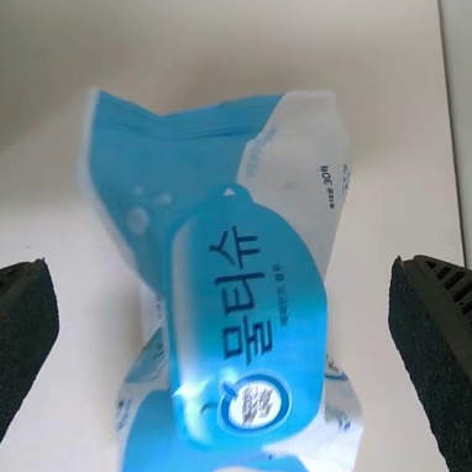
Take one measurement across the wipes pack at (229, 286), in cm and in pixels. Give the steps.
Actual size ≈ 11.0 cm
Opposite edges: (210, 106), (250, 467)
Size in the image = √((250 − 210)² + (467 − 106)²) = 363 px
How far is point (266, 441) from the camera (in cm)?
12.9
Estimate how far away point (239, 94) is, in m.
0.19
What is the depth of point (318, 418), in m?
0.14
